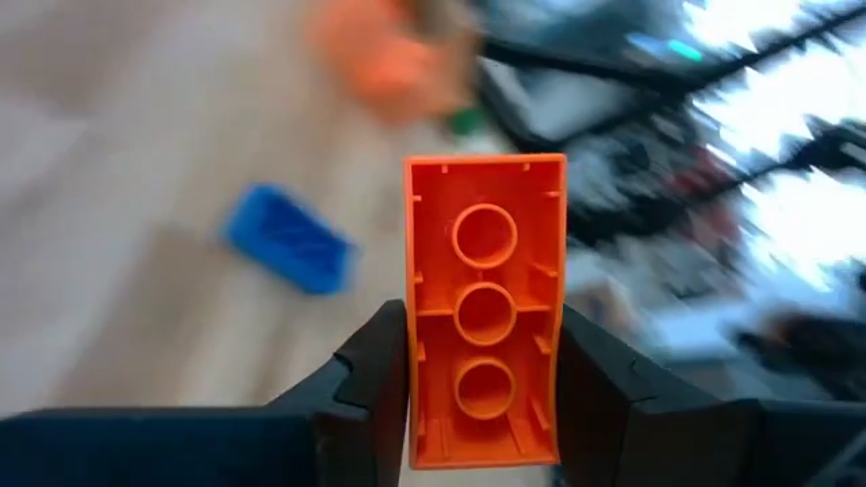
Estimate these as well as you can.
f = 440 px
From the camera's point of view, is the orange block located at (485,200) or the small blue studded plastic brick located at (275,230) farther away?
The small blue studded plastic brick

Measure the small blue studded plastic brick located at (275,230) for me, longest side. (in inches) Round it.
Around 3 inches

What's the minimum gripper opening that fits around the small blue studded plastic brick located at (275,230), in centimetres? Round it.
Around 4 centimetres

